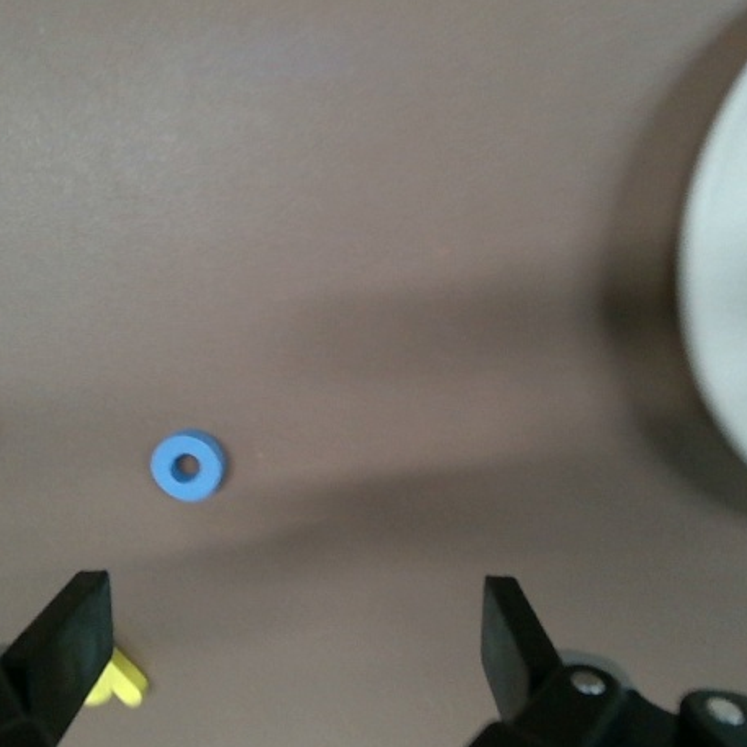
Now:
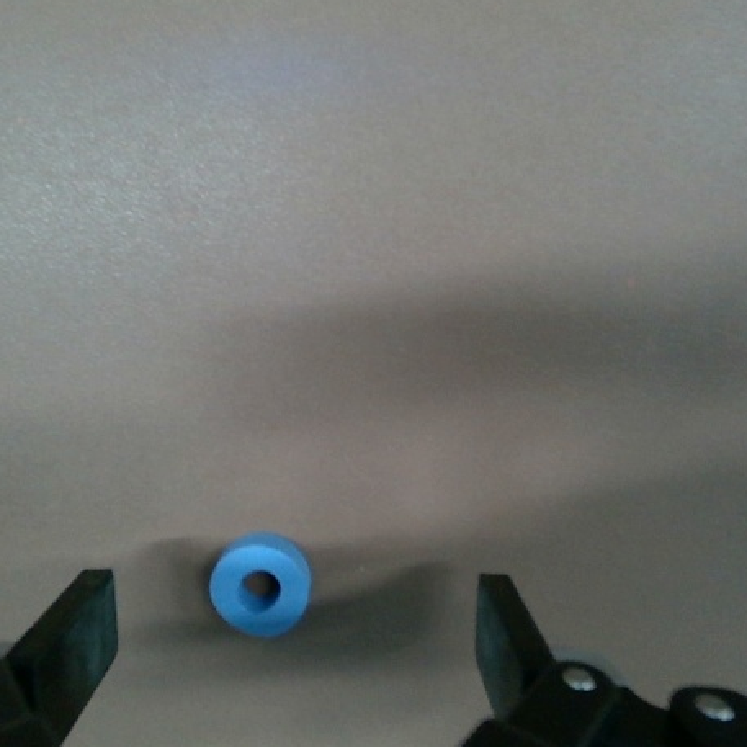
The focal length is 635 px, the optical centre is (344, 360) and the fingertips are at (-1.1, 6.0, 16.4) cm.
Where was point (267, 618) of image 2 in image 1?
[190, 487]
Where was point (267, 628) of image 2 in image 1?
[190, 494]
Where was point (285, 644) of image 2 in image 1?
[205, 509]
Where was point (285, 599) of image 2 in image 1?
[203, 475]
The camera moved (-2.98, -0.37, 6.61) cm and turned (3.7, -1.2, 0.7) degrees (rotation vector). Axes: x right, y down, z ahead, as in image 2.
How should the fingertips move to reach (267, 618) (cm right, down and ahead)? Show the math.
Same point in image 1: (190, 487)
Lens distortion: small
Corrected for the turn = (190, 487) rotated by (-3.7, 1.2, -0.7) degrees = (204, 531)
Shift in y = 531 - 618 = -87 px
Pixels from centre = 531 - 360 = 171 px
Depth = (focal length * move down - pixels from centre * move ahead) / shift = (635 * (-0.37) - 171 * 6.61) / (-87) = (-234.95 - 1130.31) / (-87) = -1365.26 / (-87) = 15.7 cm
Right of the camera = (x - centre x) * depth / focal length = (267 - 344) * 15.7 / 635 = -1.9 cm
Down from the camera = (y - centre y) * depth / focal length = (618 - 360) * 15.7 / 635 = 6.4 cm
Offset = (right, down, depth) - fingertips = (-1.9, 6.4, 15.7) - (-1.1, 6.0, 16.4) = (-0.8, 0.4, -0.7) cm
Would closing now pinch that exact spot? yes
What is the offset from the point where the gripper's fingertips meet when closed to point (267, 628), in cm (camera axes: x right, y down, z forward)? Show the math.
Same point in image 1: (190, 494)
Lens distortion: small
Corrected for the turn = (190, 494) rotated by (-3.7, 1.2, -0.7) degrees = (204, 539)
Shift in y = 539 - 628 = -89 px
Pixels from centre = 539 - 360 = 179 px
Depth = (focal length * move down - pixels from centre * move ahead) / shift = (635 * (-0.37) - 179 * 6.61) / (-89) = (-234.95 - 1183.19) / (-89) = -1418.14 / (-89) = 15.9 cm
Right of the camera = (x - centre x) * depth / focal length = (267 - 344) * 15.9 / 635 = -1.9 cm
Down from the camera = (y - centre y) * depth / focal length = (628 - 360) * 15.9 / 635 = 6.7 cm
Offset = (right, down, depth) - fingertips = (-1.9, 6.7, 15.9) - (-1.1, 6.0, 16.4) = (-0.8, 0.7, -0.5) cm
Would closing now pinch that exact spot? yes
